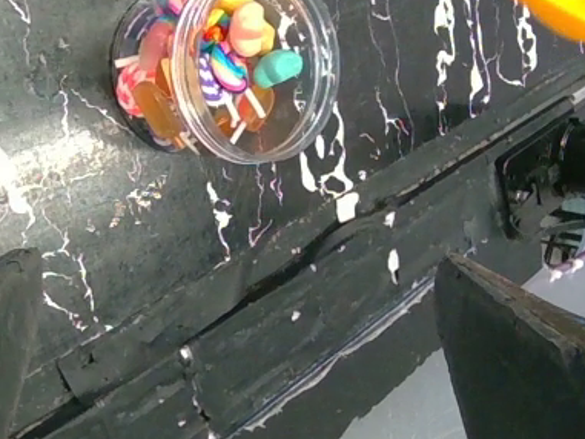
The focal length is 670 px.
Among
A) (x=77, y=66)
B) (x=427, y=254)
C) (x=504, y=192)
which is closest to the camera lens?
(x=77, y=66)

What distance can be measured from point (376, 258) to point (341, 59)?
13.4 cm

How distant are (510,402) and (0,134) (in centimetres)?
22.5

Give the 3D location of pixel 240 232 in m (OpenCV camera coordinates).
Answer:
(-0.029, 0.007, 0.357)

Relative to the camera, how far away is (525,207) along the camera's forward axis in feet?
1.81

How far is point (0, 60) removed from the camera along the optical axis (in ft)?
0.84

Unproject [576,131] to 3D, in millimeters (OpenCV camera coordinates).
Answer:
(234, -73, 560)

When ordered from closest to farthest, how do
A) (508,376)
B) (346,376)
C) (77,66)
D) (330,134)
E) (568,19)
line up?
(508,376)
(568,19)
(77,66)
(330,134)
(346,376)

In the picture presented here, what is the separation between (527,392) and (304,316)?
303 mm

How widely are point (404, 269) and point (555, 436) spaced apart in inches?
14.64

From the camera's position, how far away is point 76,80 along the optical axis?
28.1cm

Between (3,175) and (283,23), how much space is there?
0.452ft

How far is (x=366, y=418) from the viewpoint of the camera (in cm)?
45.2

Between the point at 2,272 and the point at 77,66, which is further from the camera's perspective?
the point at 77,66

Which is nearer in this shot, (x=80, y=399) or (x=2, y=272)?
(x=2, y=272)

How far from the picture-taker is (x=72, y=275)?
0.29 metres

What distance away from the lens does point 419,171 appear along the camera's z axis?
0.46m

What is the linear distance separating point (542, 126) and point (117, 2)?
394 millimetres

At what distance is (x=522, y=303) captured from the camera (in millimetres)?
111

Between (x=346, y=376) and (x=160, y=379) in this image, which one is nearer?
(x=160, y=379)

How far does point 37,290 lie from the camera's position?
14.7 centimetres

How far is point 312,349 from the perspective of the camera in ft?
1.35

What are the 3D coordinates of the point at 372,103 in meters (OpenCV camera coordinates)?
(0.049, -0.072, 0.414)
